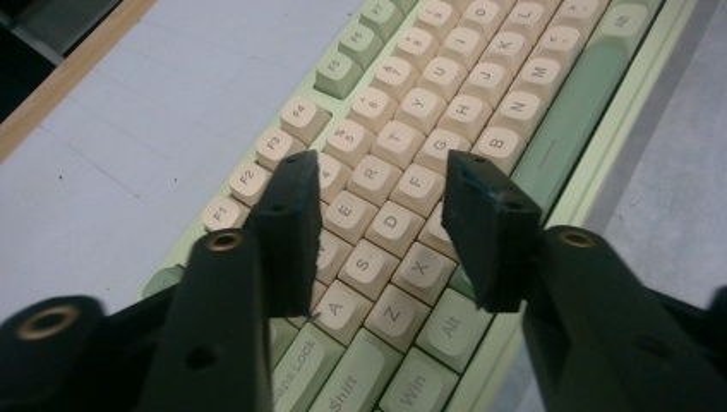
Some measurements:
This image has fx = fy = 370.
Taking point x=306, y=174 as the closer one, how much farther is point x=28, y=79?
A) 74.9 centimeters B) 48.7 centimeters C) 115.2 centimeters
C)

Taking point x=259, y=342 as the closer one, how much farther is point x=319, y=110?
A) 81.7 centimeters B) 42.5 centimeters C) 11.5 centimeters D) 22.1 centimeters
C)

Taking point x=299, y=182 as the closer one, how much farther is point x=360, y=160?
A) 6.8 centimeters B) 14.2 centimeters C) 1.6 centimeters D) 3.3 centimeters
A)

What's the 3D distance point x=360, y=160 to point x=672, y=69?
A) 14.7 centimeters B) 8.9 centimeters
A)

